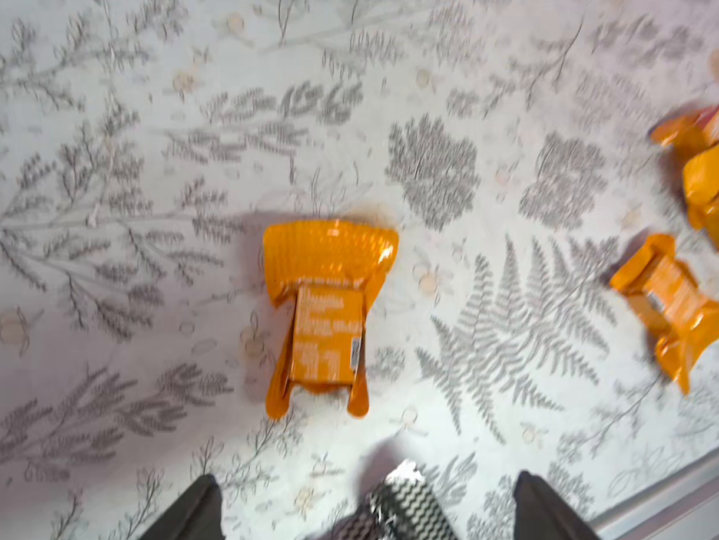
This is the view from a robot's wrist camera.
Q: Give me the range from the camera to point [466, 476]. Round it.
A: 21 cm
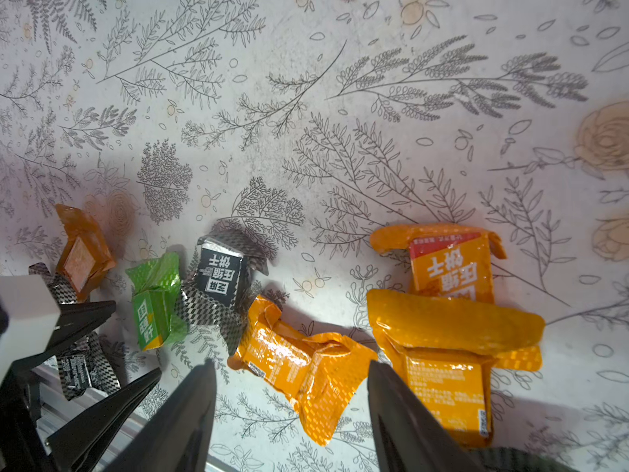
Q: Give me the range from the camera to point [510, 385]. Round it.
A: 15 cm
